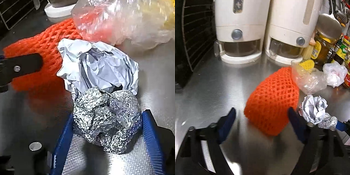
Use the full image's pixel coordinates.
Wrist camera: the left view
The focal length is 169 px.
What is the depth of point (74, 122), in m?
0.109
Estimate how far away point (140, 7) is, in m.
0.147
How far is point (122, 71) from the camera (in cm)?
13.4
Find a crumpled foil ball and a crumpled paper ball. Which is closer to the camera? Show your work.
Crumpled foil ball: pixel (107, 120), depth ≈ 10.5 cm
Crumpled paper ball: pixel (99, 66), depth ≈ 12.8 cm
Comparison: 10.5 < 12.8
Closer: crumpled foil ball
